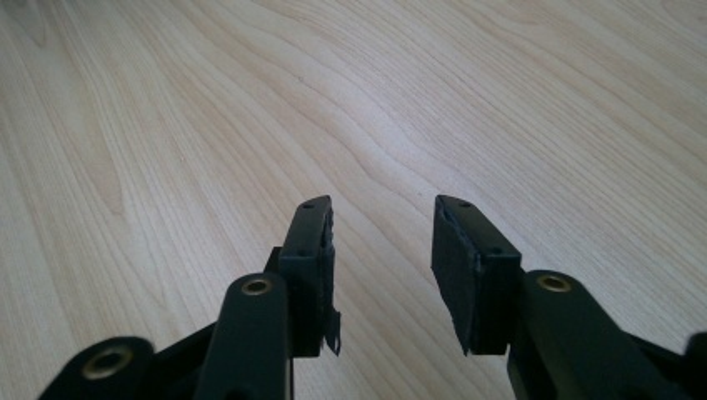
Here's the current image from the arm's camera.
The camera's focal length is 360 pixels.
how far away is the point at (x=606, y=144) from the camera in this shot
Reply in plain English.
The camera is separated from the point at (x=606, y=144) by 167 mm.
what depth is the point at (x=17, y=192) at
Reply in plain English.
The distance from the camera to the point at (x=17, y=192) comes out to 186 mm.
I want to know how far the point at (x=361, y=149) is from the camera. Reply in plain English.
The point at (x=361, y=149) appears at a camera distance of 177 mm.
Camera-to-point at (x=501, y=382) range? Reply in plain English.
The distance from the camera to the point at (x=501, y=382) is 133 mm.
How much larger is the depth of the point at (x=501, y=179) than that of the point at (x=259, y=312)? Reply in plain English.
The front-to-back separation from the point at (x=259, y=312) back to the point at (x=501, y=179) is 103 mm.
